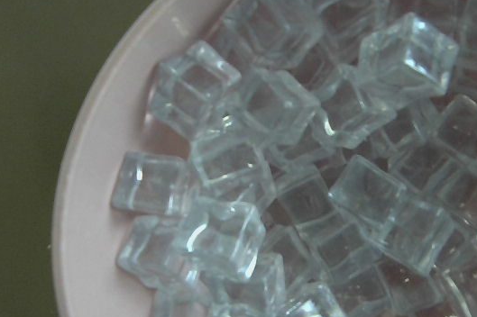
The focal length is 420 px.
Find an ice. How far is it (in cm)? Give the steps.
Position in the image: (153, 185)
Edge pixels: (117, 178), (194, 188)
Span in pixels = √((194 − 117)² + (188 − 178)²) = 78 px
True span ≈ 2.6 cm
Distance from the camera = focal length × true span / span in pixels = 420 × 2.6 / 78 = 14.0 cm
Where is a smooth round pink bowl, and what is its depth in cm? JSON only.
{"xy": [103, 304], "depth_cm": 13.2}
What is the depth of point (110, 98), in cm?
11.7
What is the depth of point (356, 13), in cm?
14.4
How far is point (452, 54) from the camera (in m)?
0.143
